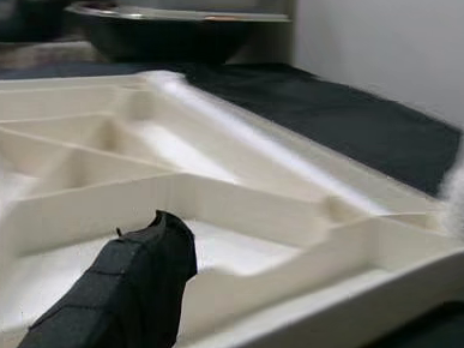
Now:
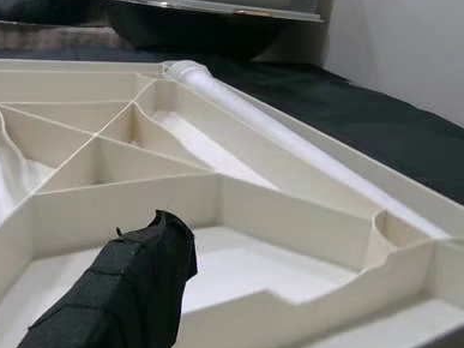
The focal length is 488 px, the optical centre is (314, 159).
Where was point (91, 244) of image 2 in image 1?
[73, 241]
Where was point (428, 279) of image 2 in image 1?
[370, 251]
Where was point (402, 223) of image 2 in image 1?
[346, 204]
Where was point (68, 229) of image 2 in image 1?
[55, 230]
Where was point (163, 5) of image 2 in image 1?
[135, 17]
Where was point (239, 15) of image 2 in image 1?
[209, 21]
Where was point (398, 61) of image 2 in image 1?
[362, 55]
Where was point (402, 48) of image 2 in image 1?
[364, 42]
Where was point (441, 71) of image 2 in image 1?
[401, 62]
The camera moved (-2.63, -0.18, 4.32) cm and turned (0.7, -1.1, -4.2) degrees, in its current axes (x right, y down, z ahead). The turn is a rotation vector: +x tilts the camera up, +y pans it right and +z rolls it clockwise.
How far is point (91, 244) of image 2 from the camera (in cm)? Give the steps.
Match in image 1: (73, 241)
Lens distortion: small
Without the rotation = (73, 241) rotated by (-0.7, 1.1, 4.2) degrees = (79, 229)
Shift in y = 229 - 244 = -15 px
Pixels from centre = 229 - 159 = 70 px
Depth = (focal length * move down - pixels from centre * move ahead) / shift = (488 * (-0.18) - 70 * 4.32) / (-15) = (-87.84 - 302.4) / (-15) = -390.24 / (-15) = 26.0 cm
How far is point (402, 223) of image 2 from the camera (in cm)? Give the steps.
Match in image 1: (346, 204)
Lens distortion: small
Without the rotation = (346, 204) rotated by (-0.7, 1.1, 4.2) degrees = (352, 213)
Shift in x = 352 - 402 = -50 px
Pixels from centre = 352 - 314 = 38 px
Depth = (focal length * move right - pixels from centre * move ahead) / shift = (488 * (-2.63) - 38 * 4.32) / (-50) = (-1283.44 - 164.16) / (-50) = -1447.6 / (-50) = 29.0 cm
